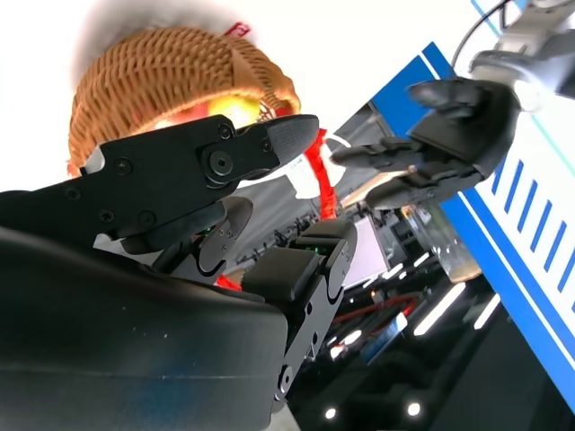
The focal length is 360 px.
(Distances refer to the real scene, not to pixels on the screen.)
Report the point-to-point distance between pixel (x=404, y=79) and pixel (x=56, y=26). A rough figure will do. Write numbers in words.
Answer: one thousand one hundred five millimetres
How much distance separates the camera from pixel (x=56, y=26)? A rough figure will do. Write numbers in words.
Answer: two hundred thirty-four millimetres
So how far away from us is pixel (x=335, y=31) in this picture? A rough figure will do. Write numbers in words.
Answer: four hundred nineteen millimetres
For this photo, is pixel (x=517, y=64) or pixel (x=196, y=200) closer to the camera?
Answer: pixel (x=196, y=200)
